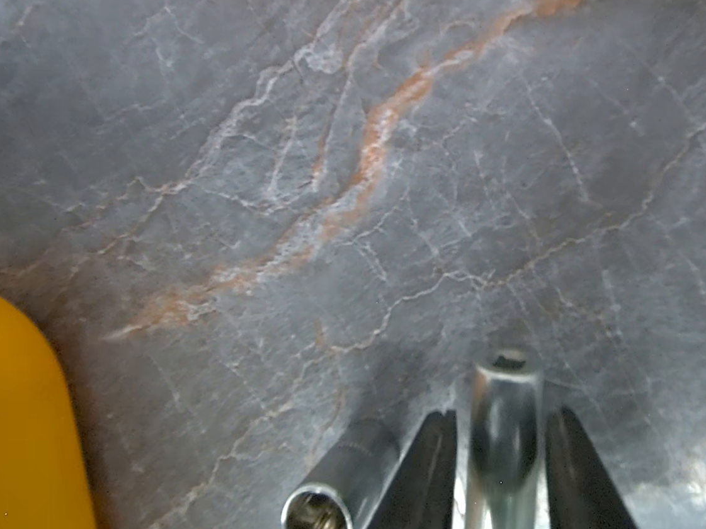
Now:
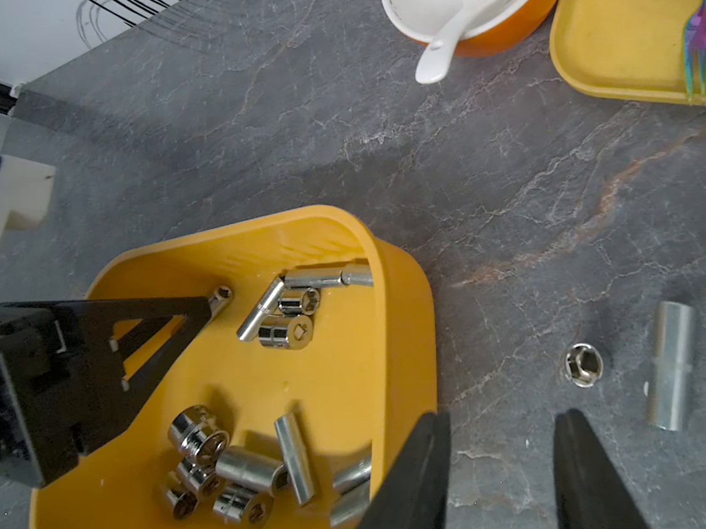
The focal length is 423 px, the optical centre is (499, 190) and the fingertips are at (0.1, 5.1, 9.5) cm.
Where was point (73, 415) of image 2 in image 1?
out of view
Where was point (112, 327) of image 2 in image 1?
out of view
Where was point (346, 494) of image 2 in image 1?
out of view
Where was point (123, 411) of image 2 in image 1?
out of view
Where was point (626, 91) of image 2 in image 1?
out of view
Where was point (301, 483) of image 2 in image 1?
out of view
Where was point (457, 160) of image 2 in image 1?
[75, 80]
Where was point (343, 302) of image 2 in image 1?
out of view
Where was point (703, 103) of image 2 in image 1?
out of view
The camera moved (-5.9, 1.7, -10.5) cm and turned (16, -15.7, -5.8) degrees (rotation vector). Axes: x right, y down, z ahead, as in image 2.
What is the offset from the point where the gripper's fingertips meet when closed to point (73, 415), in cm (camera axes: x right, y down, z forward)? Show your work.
Same point in image 1: out of view, so can't triangulate
Depth by eye ≈ 19.4 cm
Right of the camera ≈ -19.6 cm
Down from the camera ≈ 9.7 cm
Offset = (right, down, depth) - fingertips = (-19.6, 9.7, 19.4) - (0.1, 5.1, 9.5) = (-19.7, 4.6, 9.9) cm
Between the fingers? no
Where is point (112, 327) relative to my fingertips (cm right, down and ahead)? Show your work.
Same point in image 1: out of view, so can't triangulate
Depth by eye ≈ 21.6 cm
Right of the camera ≈ -19.8 cm
Down from the camera ≈ 6.5 cm
Offset = (right, down, depth) - fingertips = (-19.8, 6.5, 21.6) - (0.1, 5.1, 9.5) = (-19.9, 1.4, 12.1) cm
Between the fingers? no
